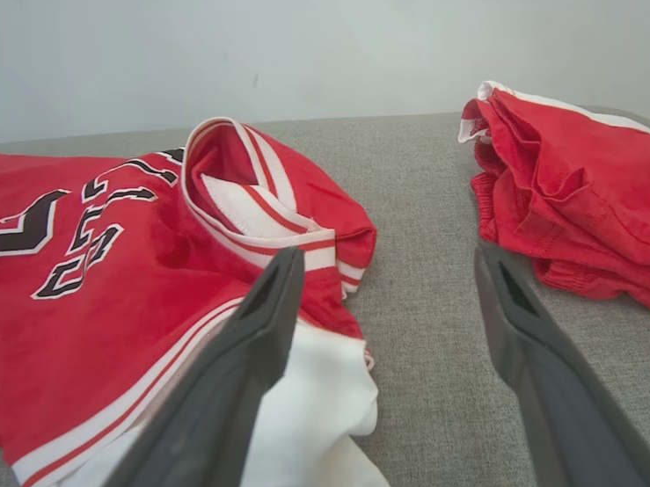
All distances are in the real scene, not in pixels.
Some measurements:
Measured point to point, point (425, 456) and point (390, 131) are 26 centimetres apart.
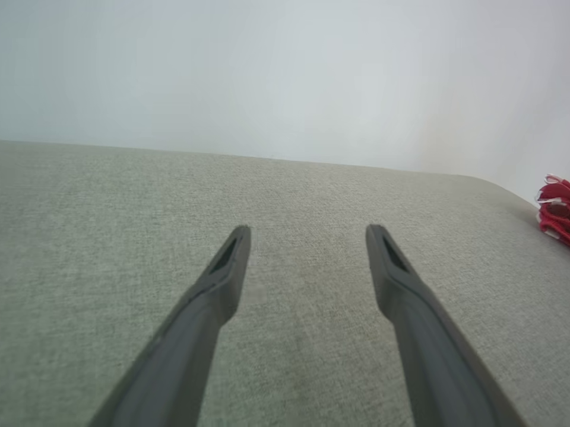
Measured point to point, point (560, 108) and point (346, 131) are 64 centimetres apart.
